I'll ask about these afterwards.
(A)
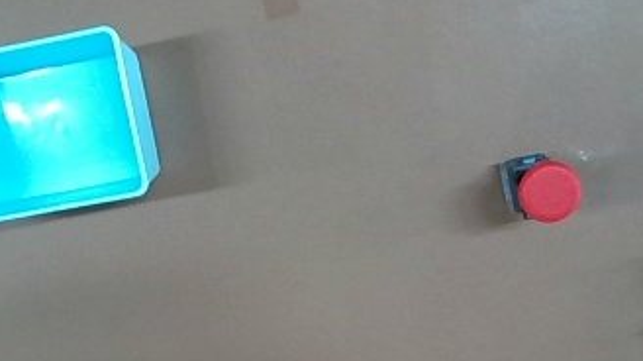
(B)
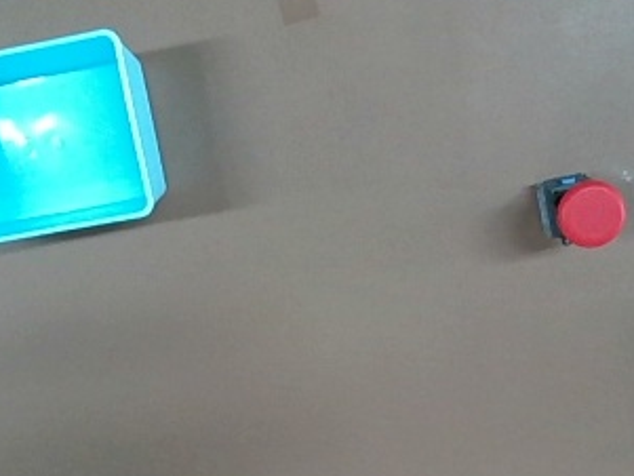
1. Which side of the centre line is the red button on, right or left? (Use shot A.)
right
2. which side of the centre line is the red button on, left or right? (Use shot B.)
right
